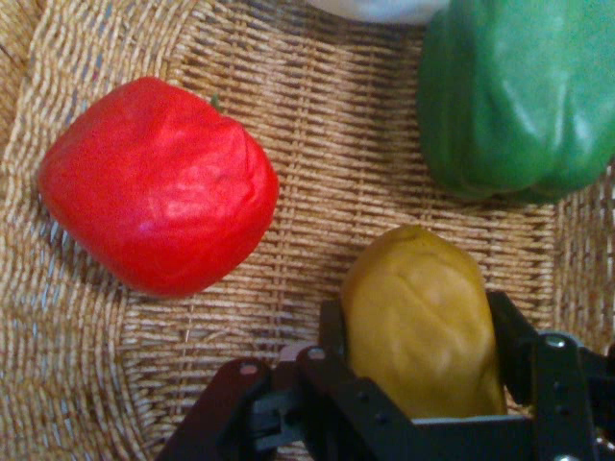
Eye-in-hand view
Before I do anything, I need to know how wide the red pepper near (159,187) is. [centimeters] Best guess: 7.2 cm.
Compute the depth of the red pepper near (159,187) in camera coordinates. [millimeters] It's about 181 mm away.
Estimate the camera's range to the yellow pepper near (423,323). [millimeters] It's 158 mm away.
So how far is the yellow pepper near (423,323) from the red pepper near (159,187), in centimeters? Estimated: 9.0 cm.
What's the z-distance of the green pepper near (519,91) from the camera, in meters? I'd estimate 0.197 m.
